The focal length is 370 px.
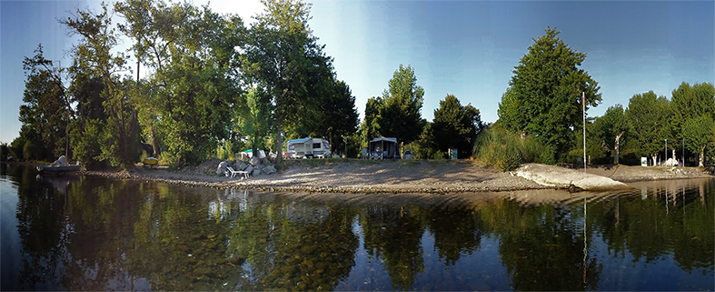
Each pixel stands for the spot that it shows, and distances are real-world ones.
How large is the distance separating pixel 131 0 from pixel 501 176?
32.9m

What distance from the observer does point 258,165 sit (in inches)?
1171

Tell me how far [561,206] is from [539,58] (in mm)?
23264

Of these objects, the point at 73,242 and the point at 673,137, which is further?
the point at 673,137

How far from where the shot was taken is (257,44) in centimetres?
2805

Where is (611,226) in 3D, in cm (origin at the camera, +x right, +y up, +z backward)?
(844, -265, -1243)

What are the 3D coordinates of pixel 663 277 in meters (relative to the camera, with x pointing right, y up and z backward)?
(6.06, -2.61, -7.41)

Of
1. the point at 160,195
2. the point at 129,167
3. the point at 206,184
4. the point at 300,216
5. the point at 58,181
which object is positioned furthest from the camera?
the point at 129,167

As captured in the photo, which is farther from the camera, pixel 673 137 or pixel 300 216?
pixel 673 137

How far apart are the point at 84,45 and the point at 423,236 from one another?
120 feet

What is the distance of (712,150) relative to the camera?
4359 centimetres

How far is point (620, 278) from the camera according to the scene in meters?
7.33

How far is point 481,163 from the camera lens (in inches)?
1208

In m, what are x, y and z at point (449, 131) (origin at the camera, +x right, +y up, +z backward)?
(11.47, 1.82, -46.81)

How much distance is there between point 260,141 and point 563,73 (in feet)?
119

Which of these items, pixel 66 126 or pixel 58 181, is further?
pixel 66 126

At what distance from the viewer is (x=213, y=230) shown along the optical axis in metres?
11.3

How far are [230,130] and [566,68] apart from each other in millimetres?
31554

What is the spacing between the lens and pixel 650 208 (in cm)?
1648

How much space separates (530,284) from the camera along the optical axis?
6.97m

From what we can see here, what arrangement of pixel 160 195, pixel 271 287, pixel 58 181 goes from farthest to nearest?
pixel 58 181 > pixel 160 195 > pixel 271 287

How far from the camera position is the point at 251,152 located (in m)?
52.0

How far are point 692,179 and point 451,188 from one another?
102 ft
